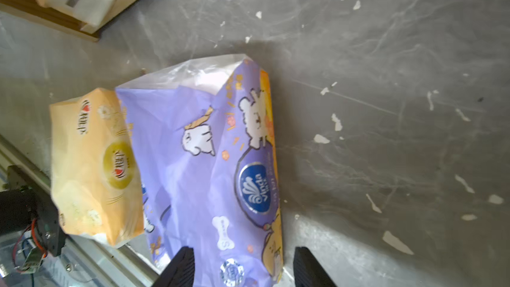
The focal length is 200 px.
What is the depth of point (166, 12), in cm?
19.1
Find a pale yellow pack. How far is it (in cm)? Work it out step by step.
Position in the image: (96, 179)
Endpoints: (72, 99), (112, 245)
Apparent span = √((112 − 72)² + (245 − 99)²) = 151 px
Real span ≈ 12.5 cm
Distance = focal length × real span ÷ apparent span = 200 × 12.5 ÷ 151 = 16.6 cm
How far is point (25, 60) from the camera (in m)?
0.337
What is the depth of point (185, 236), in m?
0.126
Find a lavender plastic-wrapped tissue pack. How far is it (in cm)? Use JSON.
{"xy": [197, 109], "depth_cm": 12.0}
